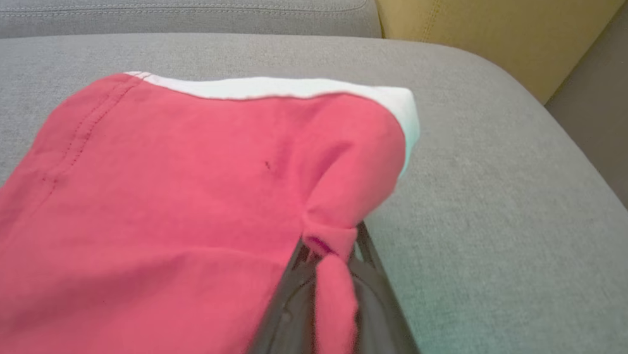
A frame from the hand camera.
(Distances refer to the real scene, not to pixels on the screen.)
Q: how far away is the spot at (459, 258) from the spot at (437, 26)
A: Approximately 36.5 centimeters.
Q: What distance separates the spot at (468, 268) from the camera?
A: Depth: 16.3 centimeters.
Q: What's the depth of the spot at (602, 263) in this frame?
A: Approximately 17.5 centimeters.
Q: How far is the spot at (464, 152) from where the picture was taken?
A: Approximately 22.3 centimeters.
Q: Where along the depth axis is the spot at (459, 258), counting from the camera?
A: Close to 16.7 centimeters.
